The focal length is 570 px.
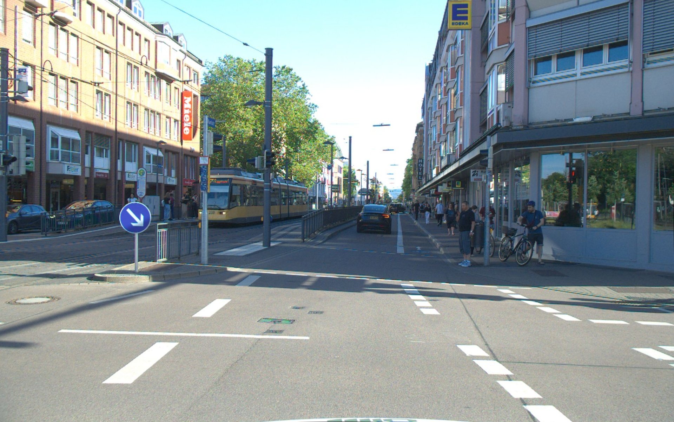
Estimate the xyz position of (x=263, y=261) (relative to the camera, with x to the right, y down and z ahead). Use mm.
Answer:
(-2057, 1331, 14705)

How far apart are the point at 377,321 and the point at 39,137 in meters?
36.2

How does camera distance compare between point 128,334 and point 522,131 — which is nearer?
point 128,334

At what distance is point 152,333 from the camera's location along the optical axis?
6790mm

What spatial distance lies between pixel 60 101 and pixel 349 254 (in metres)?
31.2

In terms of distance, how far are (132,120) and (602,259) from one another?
43948 mm

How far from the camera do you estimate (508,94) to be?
68.3 ft

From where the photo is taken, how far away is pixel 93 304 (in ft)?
27.7

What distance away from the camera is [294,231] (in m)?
25.5

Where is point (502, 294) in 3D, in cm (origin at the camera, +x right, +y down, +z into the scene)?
(306, 157, 1080)

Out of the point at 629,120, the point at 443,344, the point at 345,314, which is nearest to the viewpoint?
the point at 443,344

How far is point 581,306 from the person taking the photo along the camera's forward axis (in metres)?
9.62

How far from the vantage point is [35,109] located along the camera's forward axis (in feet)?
121

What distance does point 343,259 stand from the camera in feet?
52.7

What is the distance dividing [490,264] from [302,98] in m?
67.1

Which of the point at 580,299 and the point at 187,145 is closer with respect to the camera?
the point at 580,299

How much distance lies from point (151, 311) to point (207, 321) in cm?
105

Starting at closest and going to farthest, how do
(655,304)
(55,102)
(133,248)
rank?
(655,304)
(133,248)
(55,102)

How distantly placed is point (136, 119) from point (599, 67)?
4448 cm

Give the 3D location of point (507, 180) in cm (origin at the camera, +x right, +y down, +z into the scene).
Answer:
(703, -109, 2412)

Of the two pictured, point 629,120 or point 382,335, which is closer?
point 382,335

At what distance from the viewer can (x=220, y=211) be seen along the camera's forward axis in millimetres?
32722

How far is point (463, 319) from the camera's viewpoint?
807 centimetres
